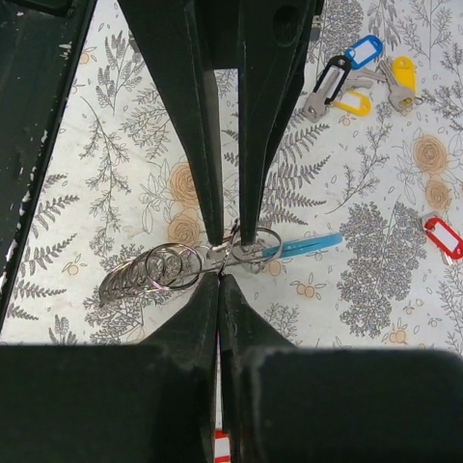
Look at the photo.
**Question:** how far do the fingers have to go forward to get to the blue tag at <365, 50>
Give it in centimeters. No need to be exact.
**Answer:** About 29 centimeters along the axis.

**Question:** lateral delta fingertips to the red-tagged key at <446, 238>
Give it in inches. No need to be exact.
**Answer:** Estimate: 8 inches right.

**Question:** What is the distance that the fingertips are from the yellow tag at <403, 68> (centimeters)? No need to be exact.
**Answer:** About 34 centimeters.

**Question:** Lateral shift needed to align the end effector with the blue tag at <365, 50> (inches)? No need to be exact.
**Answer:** Best guess: 5 inches right.

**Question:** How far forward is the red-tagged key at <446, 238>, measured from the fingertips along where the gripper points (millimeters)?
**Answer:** I'd say 145 millimeters.

